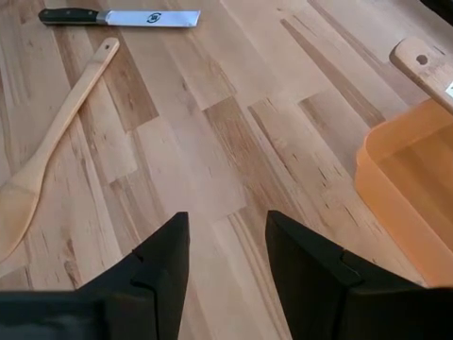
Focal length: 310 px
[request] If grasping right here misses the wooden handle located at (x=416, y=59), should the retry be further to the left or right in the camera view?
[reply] right
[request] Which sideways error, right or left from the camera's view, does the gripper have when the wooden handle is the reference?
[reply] left
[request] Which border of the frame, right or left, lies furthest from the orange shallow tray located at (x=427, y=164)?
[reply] left
